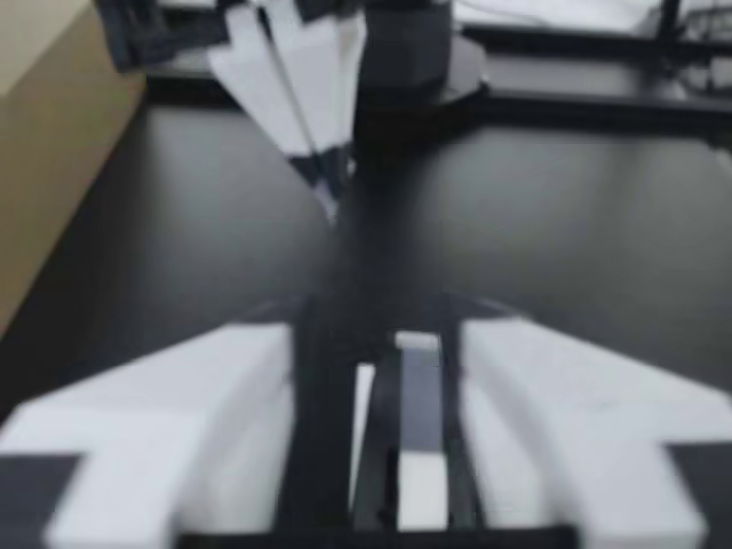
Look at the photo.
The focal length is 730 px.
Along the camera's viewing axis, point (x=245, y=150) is 611mm out.
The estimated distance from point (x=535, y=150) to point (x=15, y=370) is 437mm.
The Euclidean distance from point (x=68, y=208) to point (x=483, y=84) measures 379mm.
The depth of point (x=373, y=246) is 524mm.
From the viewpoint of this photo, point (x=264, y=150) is 612mm away.
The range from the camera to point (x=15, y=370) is 420mm.
